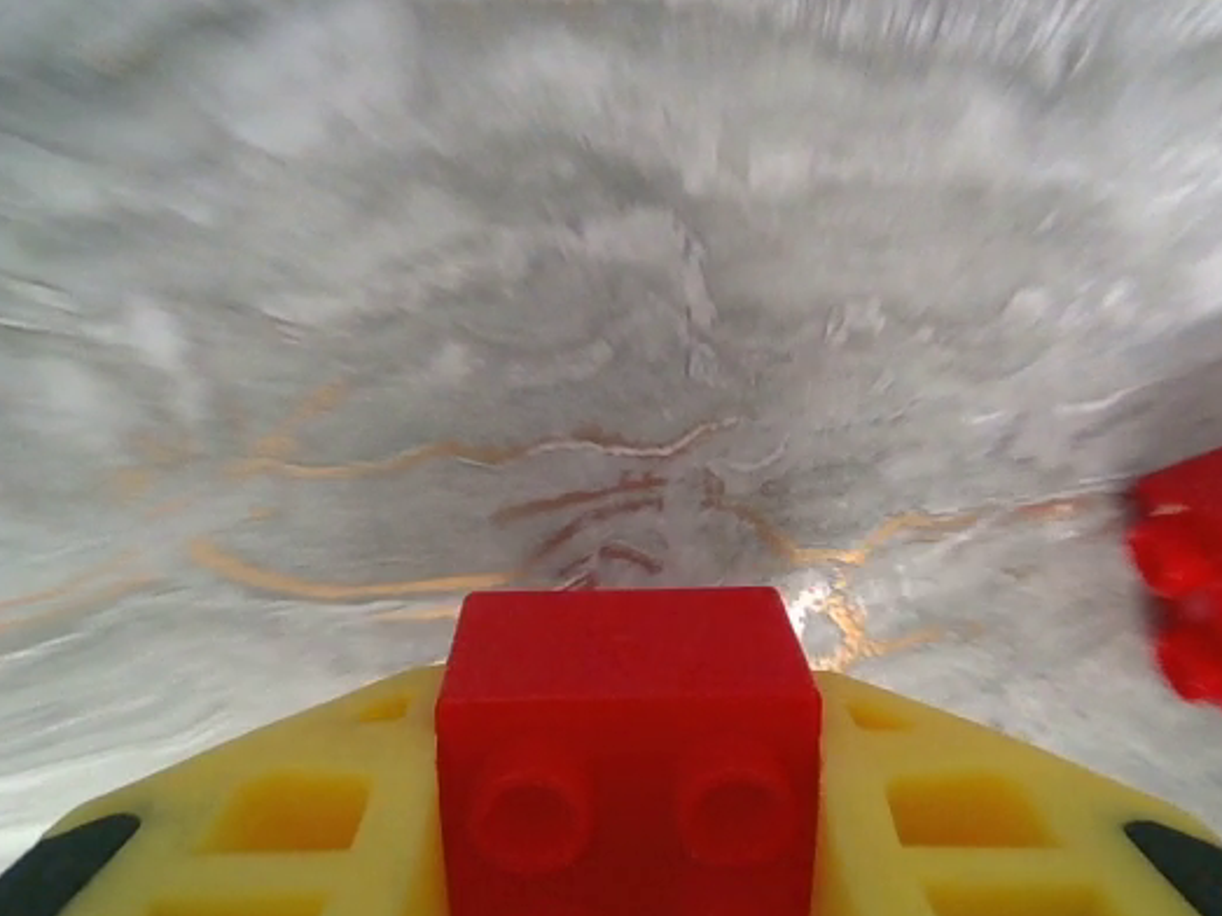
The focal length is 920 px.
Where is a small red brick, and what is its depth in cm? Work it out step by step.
Position in the image: (627, 718)
Edge pixels: (438, 764), (818, 764)
Size in the image = 818 - 438 = 380 px
Physical size ≈ 3.0 cm
Depth = focal length · physical size / size in the image = 920 · 3.0 / 380 = 7.3 cm
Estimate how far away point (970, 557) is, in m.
0.123
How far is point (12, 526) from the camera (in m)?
0.116
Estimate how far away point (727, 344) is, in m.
0.116
